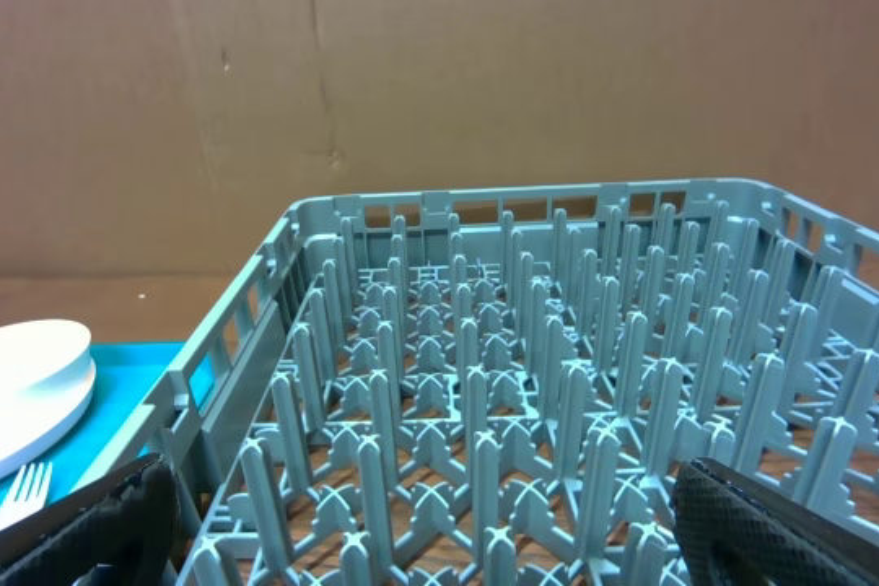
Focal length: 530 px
Q: How far ahead, along the approach direction, is the fork from the gripper fingers?
A: 17.3 cm
Q: can u tell if the fork is left or right of gripper
A: left
Q: Tell me whether the hand should shift up or down, as the wrist camera sees it, to point at the fork.
A: down
